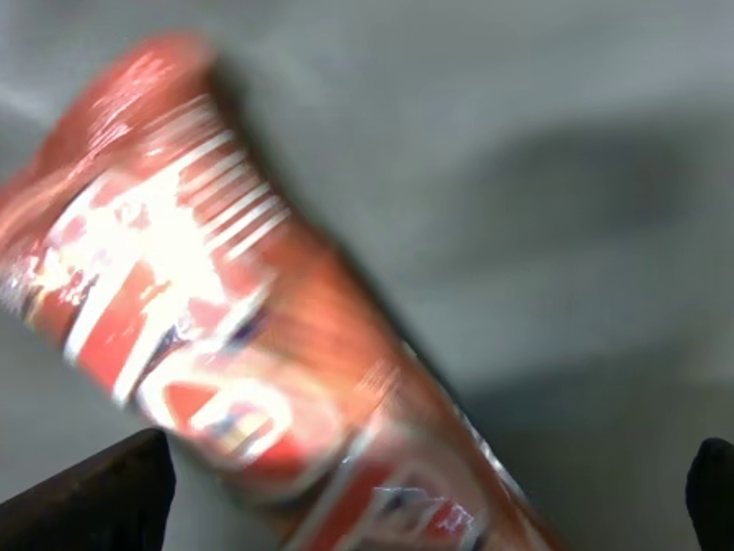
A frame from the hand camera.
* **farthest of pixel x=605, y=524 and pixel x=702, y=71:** Pixel x=605, y=524
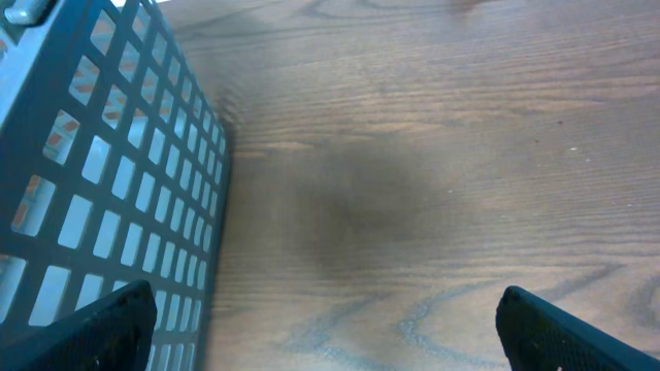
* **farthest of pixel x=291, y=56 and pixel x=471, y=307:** Pixel x=291, y=56
